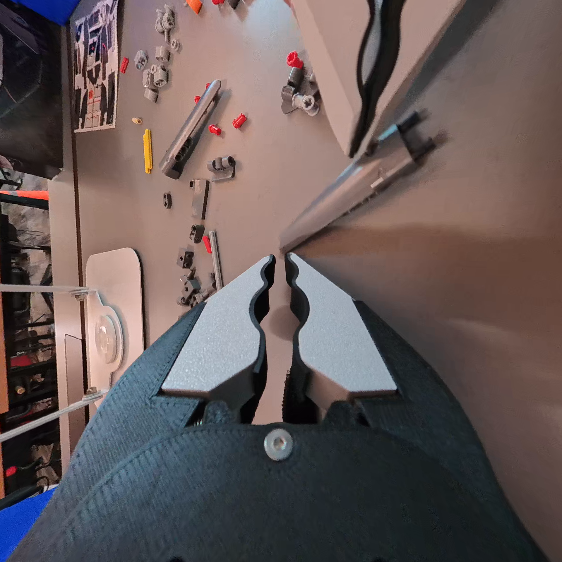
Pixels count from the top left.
Given the long grey beam at (191, 133) and point (516, 453), return the one closer to the camera. Use a full sentence.
Answer: Between the long grey beam at (191, 133) and point (516, 453), the one more in the foreground is point (516, 453).
Find the depth of the long grey tapered lego panel at (349, 194). Use a full sentence.
Answer: In camera coordinates, the long grey tapered lego panel at (349, 194) has a depth of 12.0 cm.
How far is the sticker sheet at (95, 67) located from point (375, 326)? Use a full sentence.
Answer: distance from the sticker sheet at (95, 67) to point (375, 326) is roughly 46.9 cm
How far into the scene is the sticker sheet at (95, 67), counting from the camera? Use a full sentence.
Answer: The camera sees the sticker sheet at (95, 67) at a depth of 31.2 cm.
Compute the depth of point (136, 255) in camera coordinates. Use a full sentence.
Answer: By my estimate, point (136, 255) is 26.6 cm from the camera.
need distance point (142, 168) to the long grey tapered lego panel at (349, 194)
Use a full sentence.
Answer: Between point (142, 168) and the long grey tapered lego panel at (349, 194), the distance is 24.6 cm.
Estimate, in the real 3D scene, the distance from the long grey beam at (191, 133) to the yellow axle at (147, 151). Use a full sentence.
Answer: The real-world distance between the long grey beam at (191, 133) and the yellow axle at (147, 151) is approximately 6.9 cm.
From the camera, how far is the yellow axle at (147, 151)? Use a full sentence.
Answer: The yellow axle at (147, 151) has a depth from the camera of 24.2 cm.
